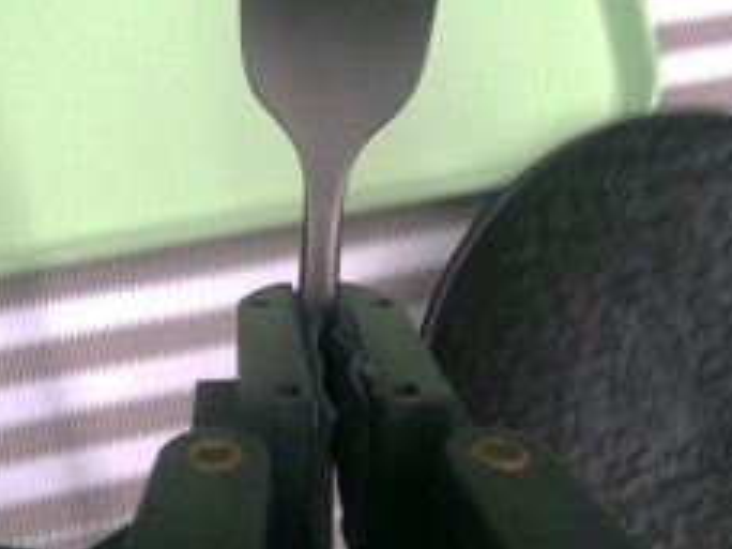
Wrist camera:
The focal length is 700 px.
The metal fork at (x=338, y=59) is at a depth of 4.2 in.
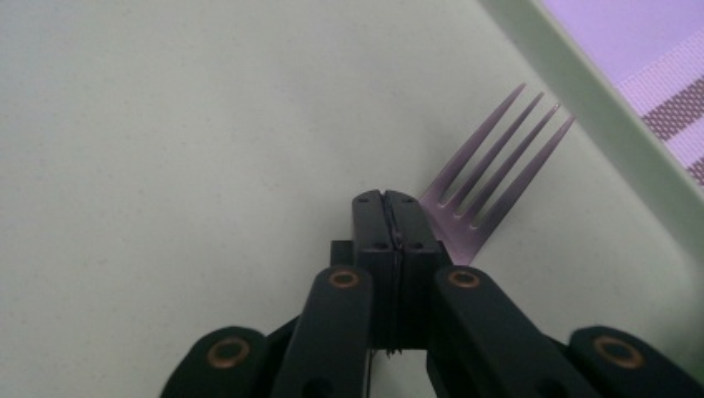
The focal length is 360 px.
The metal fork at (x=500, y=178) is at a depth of 4.6 in.
